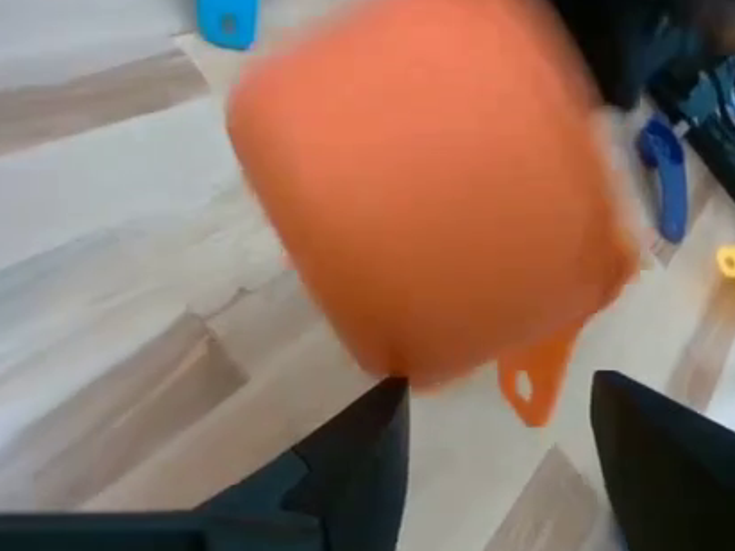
The distance from the camera to pixel (x=104, y=229) comes out to 10 in.
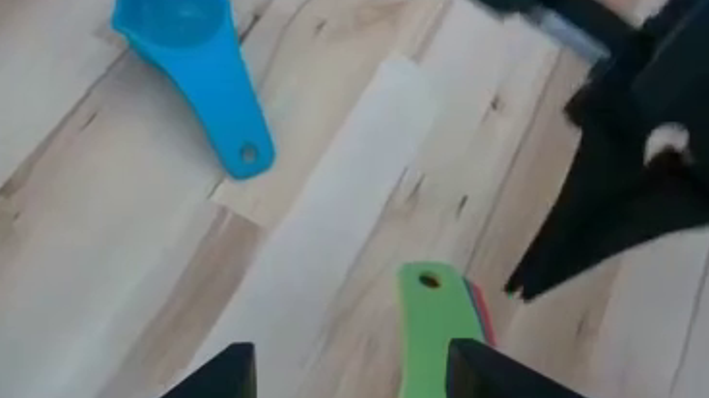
The distance from the camera to pixel (x=458, y=16) comes out to 18 in.
